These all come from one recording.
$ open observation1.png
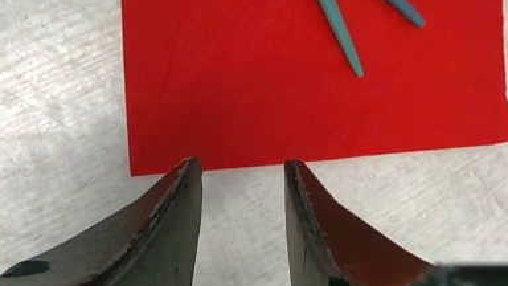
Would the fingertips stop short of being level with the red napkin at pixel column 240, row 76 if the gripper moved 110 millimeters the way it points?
no
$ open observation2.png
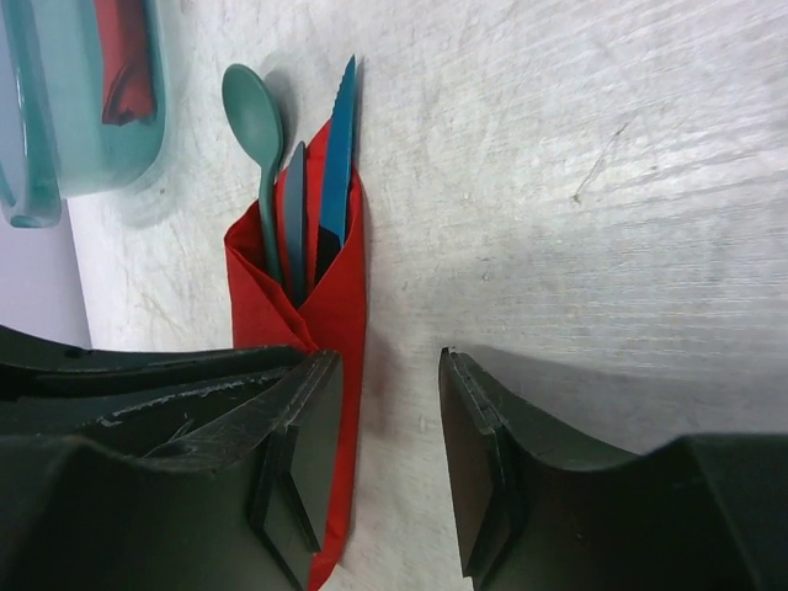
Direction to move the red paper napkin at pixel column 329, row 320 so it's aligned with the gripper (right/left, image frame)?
right
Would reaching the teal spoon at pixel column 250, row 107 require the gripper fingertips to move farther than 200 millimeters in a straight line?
no
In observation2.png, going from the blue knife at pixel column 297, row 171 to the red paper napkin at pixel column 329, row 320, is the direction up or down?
down
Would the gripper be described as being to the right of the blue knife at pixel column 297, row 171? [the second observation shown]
yes
